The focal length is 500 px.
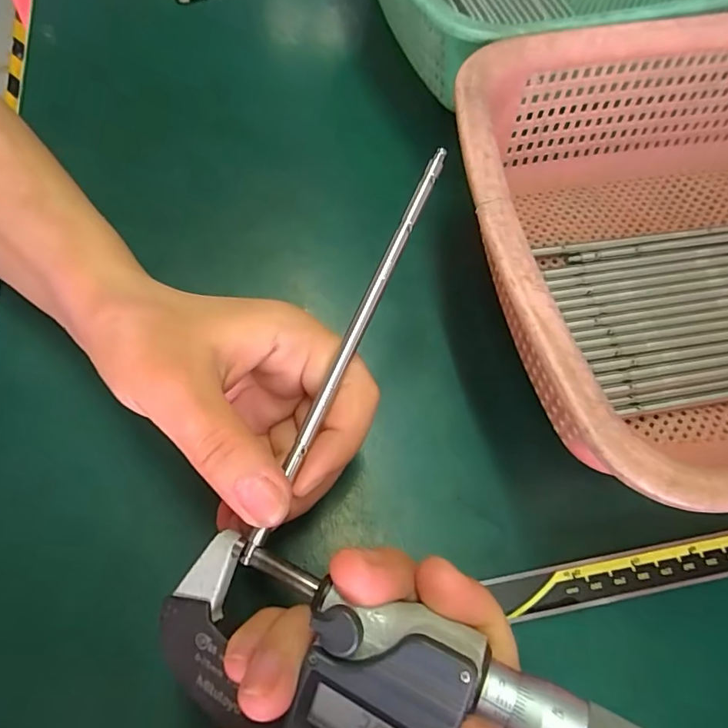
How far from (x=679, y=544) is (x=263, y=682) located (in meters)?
0.18

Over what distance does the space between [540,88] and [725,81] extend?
4.08 inches

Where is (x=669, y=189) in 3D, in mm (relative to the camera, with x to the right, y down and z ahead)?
(178, -102, 295)

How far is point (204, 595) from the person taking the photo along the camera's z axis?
156 mm

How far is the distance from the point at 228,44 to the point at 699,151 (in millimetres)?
314

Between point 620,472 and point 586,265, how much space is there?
141mm

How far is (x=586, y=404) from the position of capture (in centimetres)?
16.0

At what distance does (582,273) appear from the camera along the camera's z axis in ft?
0.84

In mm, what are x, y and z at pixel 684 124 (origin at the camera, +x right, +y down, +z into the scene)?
(181, -136, 285)

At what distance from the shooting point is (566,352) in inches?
6.56

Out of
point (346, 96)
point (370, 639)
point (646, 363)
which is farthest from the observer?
point (346, 96)

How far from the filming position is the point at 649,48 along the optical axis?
0.25 metres

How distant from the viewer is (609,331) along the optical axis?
24.1 cm

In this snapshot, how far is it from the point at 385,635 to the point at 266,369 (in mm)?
92

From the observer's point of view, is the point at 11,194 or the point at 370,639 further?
the point at 11,194

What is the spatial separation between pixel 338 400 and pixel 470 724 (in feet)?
0.32

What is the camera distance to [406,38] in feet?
1.02

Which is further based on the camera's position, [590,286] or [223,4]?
[223,4]

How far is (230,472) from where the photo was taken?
14.9cm

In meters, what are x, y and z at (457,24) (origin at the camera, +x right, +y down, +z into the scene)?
(0.045, -0.163, 0.238)

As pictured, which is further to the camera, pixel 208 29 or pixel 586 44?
pixel 208 29

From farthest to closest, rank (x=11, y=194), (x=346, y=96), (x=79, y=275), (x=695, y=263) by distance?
(x=346, y=96) > (x=695, y=263) > (x=11, y=194) > (x=79, y=275)

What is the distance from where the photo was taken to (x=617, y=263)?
0.26 meters
